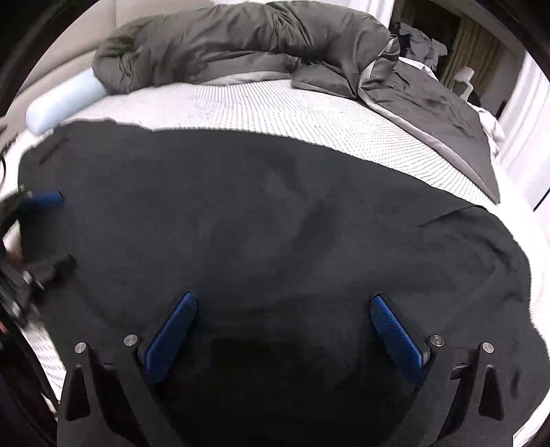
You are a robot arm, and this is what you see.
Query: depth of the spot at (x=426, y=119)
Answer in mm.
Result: Approximately 376 mm.
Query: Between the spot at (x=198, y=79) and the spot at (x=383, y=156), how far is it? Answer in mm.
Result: Approximately 510 mm.
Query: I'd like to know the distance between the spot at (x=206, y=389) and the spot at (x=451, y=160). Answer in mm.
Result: Approximately 523 mm.
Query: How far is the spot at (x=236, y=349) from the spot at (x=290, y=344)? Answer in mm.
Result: Approximately 27 mm.
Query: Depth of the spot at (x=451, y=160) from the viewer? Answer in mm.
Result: Approximately 322 mm.
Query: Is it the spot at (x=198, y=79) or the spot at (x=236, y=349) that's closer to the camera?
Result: The spot at (x=236, y=349).
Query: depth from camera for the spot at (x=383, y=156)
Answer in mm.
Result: Approximately 276 mm.
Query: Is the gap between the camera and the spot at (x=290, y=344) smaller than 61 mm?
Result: No.
